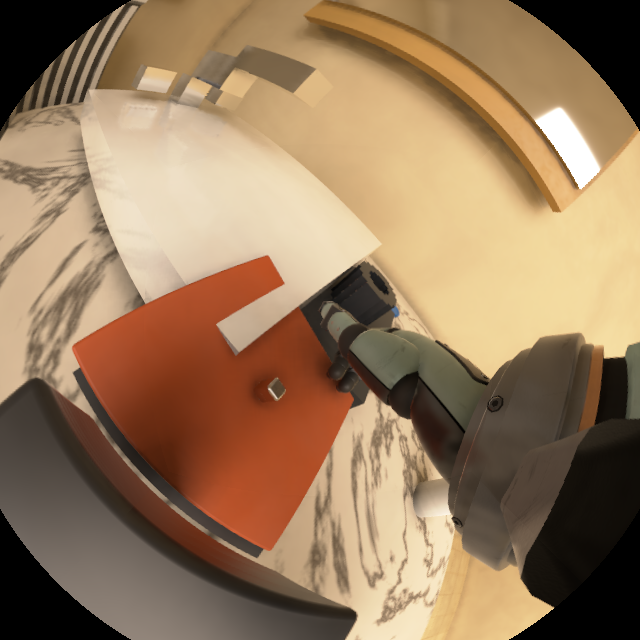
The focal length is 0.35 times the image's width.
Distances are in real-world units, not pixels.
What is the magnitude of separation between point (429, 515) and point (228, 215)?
18.22 inches

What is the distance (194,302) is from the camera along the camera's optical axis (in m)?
0.10

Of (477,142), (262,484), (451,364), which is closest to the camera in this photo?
(451,364)

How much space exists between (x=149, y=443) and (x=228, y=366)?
5.6 cm

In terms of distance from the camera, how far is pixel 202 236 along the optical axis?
0.430ft

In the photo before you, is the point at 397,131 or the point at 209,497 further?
the point at 397,131

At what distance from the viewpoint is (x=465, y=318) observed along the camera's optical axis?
0.63 m

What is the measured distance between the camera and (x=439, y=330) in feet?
2.25

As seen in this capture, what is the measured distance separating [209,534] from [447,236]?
765mm

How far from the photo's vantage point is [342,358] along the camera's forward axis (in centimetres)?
15.6

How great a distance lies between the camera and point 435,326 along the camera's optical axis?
685mm

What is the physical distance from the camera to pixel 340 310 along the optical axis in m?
0.12

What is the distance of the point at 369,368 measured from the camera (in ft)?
0.27

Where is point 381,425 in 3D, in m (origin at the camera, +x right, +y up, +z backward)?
(0.092, -0.157, -0.300)

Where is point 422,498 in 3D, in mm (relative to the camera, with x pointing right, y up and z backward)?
(156, -272, -239)

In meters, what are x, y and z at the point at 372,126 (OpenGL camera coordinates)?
(0.159, 0.584, -0.485)

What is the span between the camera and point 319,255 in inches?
8.86

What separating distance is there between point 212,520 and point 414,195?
2.445 feet

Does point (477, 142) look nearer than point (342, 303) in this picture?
No

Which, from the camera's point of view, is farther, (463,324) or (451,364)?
(463,324)

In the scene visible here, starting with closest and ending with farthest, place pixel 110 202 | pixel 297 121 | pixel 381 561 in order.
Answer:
1. pixel 110 202
2. pixel 381 561
3. pixel 297 121

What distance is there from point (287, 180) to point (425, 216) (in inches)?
17.59

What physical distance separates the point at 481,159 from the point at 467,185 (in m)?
0.10
